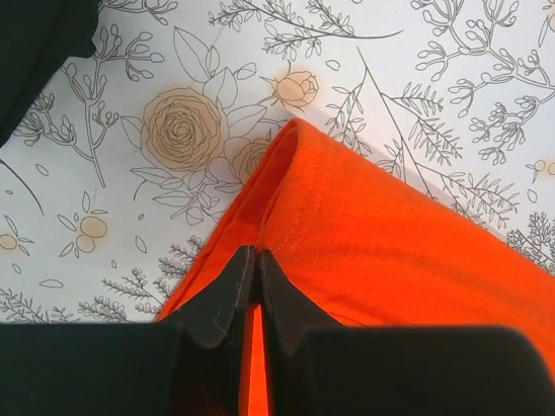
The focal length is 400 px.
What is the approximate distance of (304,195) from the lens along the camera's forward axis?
0.535ft

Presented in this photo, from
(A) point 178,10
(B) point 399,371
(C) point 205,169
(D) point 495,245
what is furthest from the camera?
(D) point 495,245

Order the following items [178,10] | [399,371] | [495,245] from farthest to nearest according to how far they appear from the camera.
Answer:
[495,245] > [178,10] > [399,371]

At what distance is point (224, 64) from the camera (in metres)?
0.176

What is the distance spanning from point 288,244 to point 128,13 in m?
0.120

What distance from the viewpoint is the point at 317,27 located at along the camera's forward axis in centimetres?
17.7

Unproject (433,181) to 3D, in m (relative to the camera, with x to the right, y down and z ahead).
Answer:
(0.080, -0.014, 0.208)

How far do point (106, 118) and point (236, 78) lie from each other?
6.2cm

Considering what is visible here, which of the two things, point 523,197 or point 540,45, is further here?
point 523,197

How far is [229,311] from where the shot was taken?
85mm

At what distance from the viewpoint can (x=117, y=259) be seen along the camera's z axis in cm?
19.7

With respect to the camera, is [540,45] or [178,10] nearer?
[178,10]

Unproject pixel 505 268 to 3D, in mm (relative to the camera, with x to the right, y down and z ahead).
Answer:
(119, 32, 212)

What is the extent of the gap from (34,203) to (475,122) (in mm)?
219

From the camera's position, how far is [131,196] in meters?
0.188

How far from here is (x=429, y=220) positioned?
7.69 inches

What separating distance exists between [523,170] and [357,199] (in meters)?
0.100

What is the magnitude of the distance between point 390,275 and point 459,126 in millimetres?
82

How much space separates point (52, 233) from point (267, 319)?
0.153 m

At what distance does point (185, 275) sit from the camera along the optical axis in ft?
0.669

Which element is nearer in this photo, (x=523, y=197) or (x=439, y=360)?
(x=439, y=360)

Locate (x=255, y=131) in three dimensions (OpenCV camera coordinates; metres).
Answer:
(-0.010, -0.036, 0.187)

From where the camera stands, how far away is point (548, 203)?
222mm
